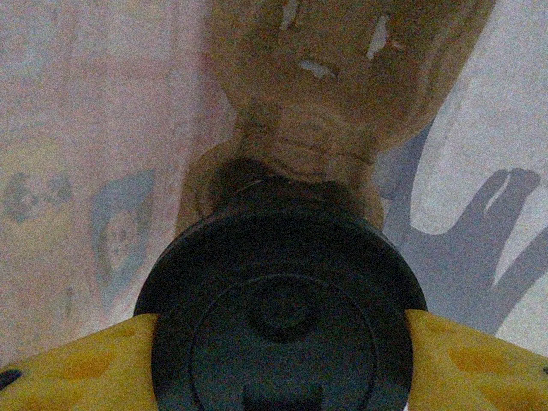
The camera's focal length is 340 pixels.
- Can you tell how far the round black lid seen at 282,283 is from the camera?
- around 77 millimeters
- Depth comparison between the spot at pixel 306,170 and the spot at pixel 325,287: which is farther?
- the spot at pixel 306,170
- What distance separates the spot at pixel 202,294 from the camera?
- around 75 millimeters
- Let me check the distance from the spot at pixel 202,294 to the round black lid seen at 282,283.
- around 18 millimeters
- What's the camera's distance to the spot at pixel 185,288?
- around 77 millimeters
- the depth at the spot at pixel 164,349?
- around 78 millimeters
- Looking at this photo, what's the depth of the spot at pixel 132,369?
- around 73 millimeters
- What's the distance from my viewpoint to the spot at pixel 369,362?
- around 81 millimeters
